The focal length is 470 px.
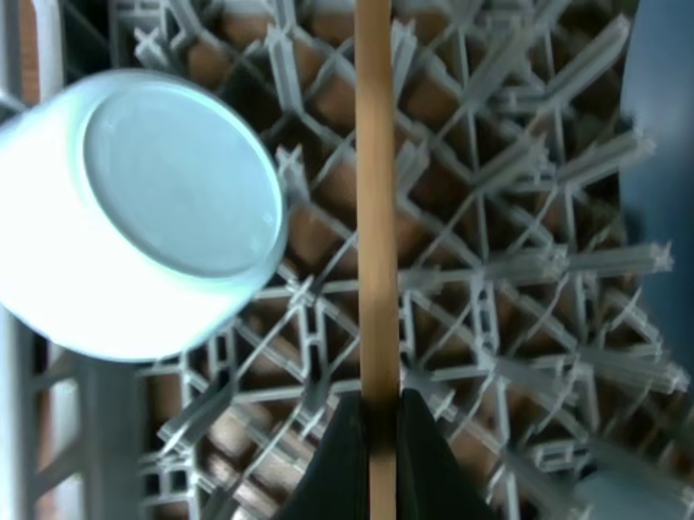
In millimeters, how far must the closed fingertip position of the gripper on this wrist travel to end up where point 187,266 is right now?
104

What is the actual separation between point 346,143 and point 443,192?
6.4 cm

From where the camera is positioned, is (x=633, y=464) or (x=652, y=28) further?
(x=633, y=464)

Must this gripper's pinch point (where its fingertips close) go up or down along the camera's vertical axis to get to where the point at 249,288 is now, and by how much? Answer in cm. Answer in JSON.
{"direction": "up", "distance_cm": 2.3}

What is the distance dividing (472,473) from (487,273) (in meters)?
0.116

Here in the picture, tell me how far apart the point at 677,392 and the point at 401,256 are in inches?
7.43

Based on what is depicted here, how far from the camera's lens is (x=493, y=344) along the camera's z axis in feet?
0.874

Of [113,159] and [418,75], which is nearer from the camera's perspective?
[113,159]

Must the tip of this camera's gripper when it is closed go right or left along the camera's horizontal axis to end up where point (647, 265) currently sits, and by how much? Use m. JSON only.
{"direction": "right", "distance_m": 0.133}

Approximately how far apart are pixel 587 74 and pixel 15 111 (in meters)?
0.267

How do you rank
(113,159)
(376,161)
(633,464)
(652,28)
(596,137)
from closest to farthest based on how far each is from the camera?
(376,161) → (113,159) → (652,28) → (633,464) → (596,137)

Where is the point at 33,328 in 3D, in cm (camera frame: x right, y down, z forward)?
(-11.9, 2.6, 18.8)

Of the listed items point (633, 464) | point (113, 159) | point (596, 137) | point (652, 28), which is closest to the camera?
point (113, 159)

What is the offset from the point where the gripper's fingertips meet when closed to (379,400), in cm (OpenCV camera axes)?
(-0.1, -0.7, -0.5)

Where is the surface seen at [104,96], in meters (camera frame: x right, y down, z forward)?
(-0.083, -0.057, 0.168)

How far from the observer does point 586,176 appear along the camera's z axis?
25.3cm

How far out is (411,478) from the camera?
0.063 m

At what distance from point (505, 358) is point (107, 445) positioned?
0.209 m

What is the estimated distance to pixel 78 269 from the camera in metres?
0.161

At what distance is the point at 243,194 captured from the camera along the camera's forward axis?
0.652 feet

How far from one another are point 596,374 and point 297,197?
0.205m

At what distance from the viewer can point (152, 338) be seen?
0.182 meters

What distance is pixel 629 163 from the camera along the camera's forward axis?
22.0cm

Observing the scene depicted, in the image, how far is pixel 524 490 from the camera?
262mm

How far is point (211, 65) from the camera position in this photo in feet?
0.915

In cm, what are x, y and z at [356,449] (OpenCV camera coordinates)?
(0.2, 2.9, 7.3)

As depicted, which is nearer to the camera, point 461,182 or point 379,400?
point 379,400
